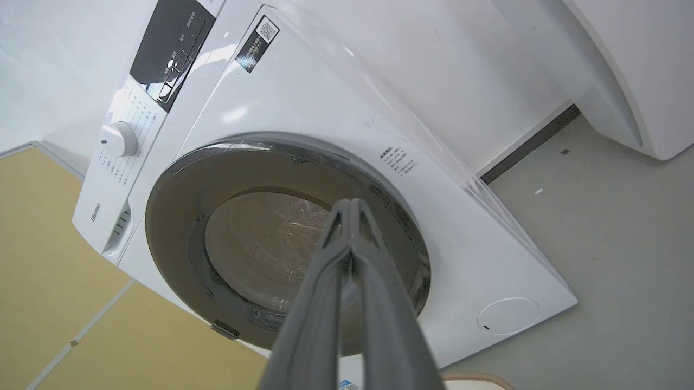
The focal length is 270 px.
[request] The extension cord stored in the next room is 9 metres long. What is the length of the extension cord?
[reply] 9 metres
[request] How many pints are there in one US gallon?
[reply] Eight pints
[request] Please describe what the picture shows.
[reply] A white front-loading washing machine with a round dark-rimmed door appears tilted in the view, with a gripper in the foreground, a grey floor to the right and a yellow surface to the left.
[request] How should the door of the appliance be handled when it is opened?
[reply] Pull it gently by its edge, without forcing it
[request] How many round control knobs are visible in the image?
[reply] One knob
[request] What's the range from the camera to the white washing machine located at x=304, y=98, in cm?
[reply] 35.1 cm.
